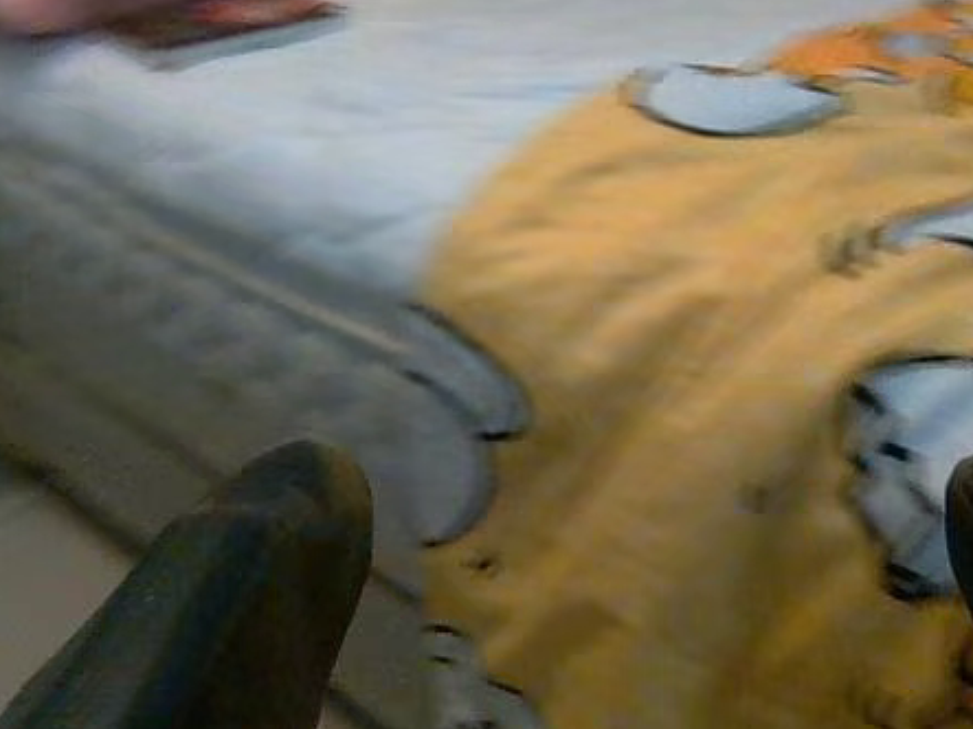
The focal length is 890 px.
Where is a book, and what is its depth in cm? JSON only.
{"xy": [205, 29], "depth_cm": 83.7}
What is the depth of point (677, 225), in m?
0.448
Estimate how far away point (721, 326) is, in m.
0.401
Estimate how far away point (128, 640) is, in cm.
6.2
